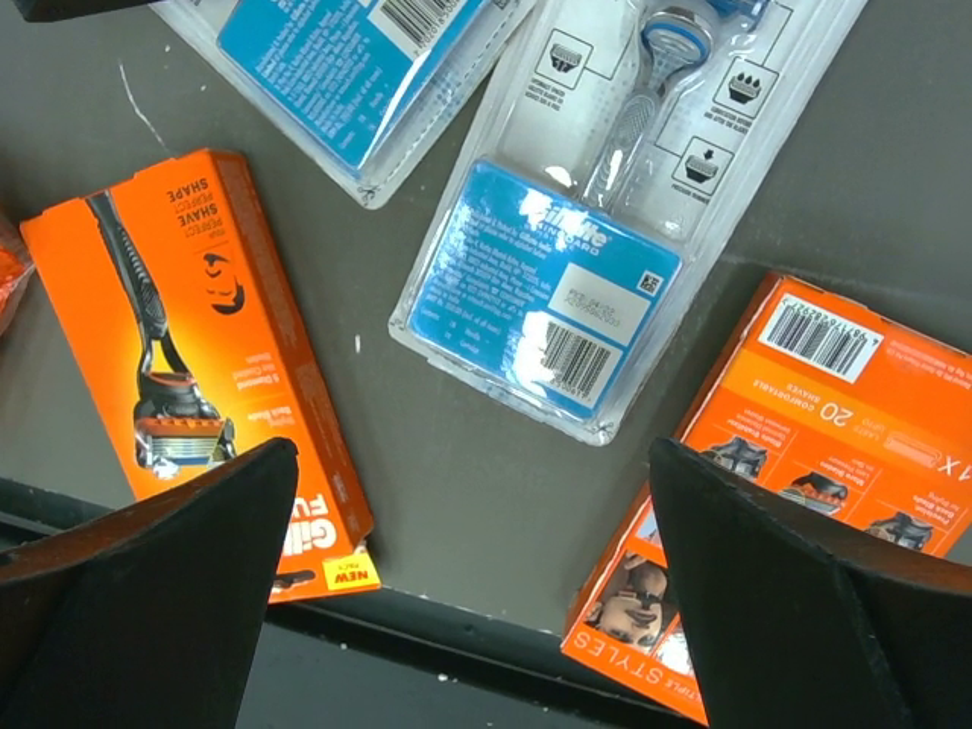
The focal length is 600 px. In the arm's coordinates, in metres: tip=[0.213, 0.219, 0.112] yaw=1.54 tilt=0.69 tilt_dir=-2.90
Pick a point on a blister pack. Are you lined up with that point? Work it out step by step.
Blister pack: at (635, 120)
Where the gripper would land if lowered straight down: (519, 380)
Error right in the image ≈ 0.038 m
Error up in the image ≈ 0.094 m
Image right, in the arm's axes = (cos(yaw), sin(yaw)) = (cos(1.54), sin(1.54)) = (0.031, 1.000)
Image up, in the arm's axes = (-sin(yaw), cos(yaw)) = (-1.000, 0.031)
Move = error right × image right + error up × image up = 0.038 × (0.031, 1.000) + 0.094 × (-1.000, 0.031) = (-0.093, 0.041) m
Goal = tip + move = (0.213, 0.219) + (-0.093, 0.041) = (0.120, 0.260) m
Length of the move = √((-0.093)² + 0.041²) = 0.102 m
Lined up (within 0.02 m)? 0.102 ≥ 0.02, so no
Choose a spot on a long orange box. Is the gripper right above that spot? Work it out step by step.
Long orange box: at (163, 277)
Where the gripper would land if lowered straight down: (519, 380)
Error right in the image ≈ -0.148 m
Error up in the image ≈ 0.036 m
Image right, in the arm's axes = (cos(yaw), sin(yaw)) = (cos(1.54), sin(1.54)) = (0.031, 1.000)
Image up, in the arm's axes = (-sin(yaw), cos(yaw)) = (-1.000, 0.031)
Move = error right × image right + error up × image up = -0.148 × (0.031, 1.000) + 0.036 × (-1.000, 0.031) = (-0.041, -0.147) m
Goal = tip + move = (0.213, 0.219) + (-0.041, -0.147) = (0.172, 0.072) m
Length of the move = √((-0.041)² + (-0.147)²) = 0.153 m
Lined up (within 0.02 m)? 0.153 ≥ 0.02, so no
